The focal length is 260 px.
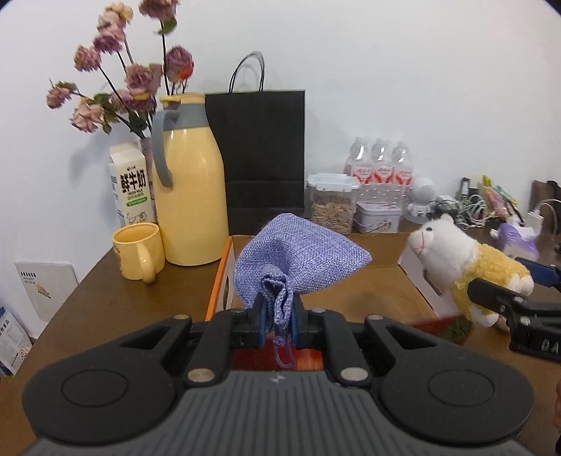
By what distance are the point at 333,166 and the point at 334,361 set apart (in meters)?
0.66

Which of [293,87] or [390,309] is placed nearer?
[390,309]

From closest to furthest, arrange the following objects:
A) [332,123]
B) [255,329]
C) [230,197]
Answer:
1. [255,329]
2. [230,197]
3. [332,123]

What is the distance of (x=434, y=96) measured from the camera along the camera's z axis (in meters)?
0.59

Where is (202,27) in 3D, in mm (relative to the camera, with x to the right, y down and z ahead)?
(-195, -532, 494)

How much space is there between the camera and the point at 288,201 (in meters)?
0.58

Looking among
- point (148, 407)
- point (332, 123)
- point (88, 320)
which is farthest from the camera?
point (332, 123)

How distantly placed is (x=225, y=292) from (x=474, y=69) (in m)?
0.96

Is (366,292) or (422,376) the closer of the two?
(422,376)

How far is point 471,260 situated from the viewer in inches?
6.82

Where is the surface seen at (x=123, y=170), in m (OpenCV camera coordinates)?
(-0.321, -0.133, 0.461)

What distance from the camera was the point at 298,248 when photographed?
167 mm

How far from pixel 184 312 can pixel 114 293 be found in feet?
0.49

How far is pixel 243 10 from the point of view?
0.48m

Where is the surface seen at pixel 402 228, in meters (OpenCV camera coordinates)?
(0.330, -0.017, 0.646)

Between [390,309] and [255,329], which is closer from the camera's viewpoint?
[255,329]

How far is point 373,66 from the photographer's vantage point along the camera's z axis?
1.842 ft

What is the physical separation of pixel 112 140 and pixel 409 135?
0.84 meters

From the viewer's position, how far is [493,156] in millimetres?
666

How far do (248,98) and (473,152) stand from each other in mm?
730

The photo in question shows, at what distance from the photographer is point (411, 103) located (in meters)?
0.60

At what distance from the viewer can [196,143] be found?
410 millimetres

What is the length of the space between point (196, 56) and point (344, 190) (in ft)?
1.64
